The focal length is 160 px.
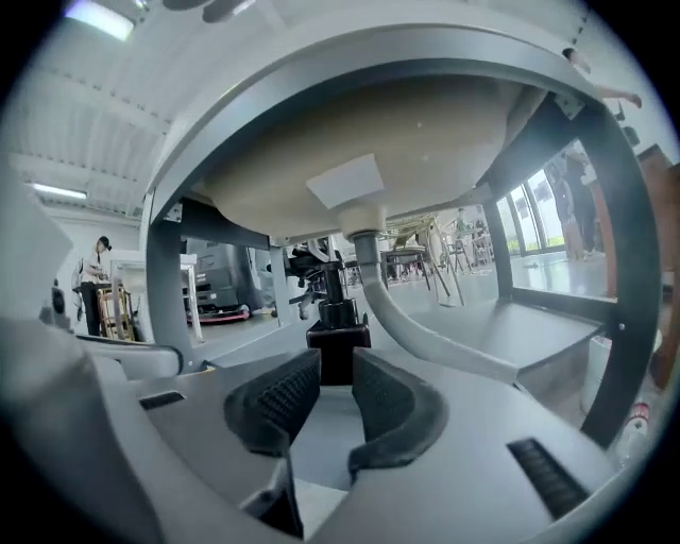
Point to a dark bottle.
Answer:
(337,342)

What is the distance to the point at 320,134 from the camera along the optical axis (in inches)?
4.88

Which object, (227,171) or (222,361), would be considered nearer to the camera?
(227,171)

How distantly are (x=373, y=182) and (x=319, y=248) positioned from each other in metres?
1.040

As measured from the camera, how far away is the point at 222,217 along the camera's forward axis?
0.326m

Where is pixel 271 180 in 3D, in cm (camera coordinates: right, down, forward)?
(-8.0, -10.7, 16.7)

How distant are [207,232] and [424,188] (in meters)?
0.422

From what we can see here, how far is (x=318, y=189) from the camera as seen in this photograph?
0.606 feet

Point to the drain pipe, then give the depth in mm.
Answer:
[367,267], 247 mm

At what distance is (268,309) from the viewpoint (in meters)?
1.502

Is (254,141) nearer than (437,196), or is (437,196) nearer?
(254,141)

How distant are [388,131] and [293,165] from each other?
0.103m

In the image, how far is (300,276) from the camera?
1299 millimetres

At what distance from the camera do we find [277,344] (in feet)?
1.075

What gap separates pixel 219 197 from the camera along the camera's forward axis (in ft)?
0.611

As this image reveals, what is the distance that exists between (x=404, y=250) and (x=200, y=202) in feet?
3.740

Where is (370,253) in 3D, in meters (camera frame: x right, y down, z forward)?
(0.048, -0.027, 0.244)

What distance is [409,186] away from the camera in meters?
0.198

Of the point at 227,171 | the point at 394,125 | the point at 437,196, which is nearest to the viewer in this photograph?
the point at 394,125
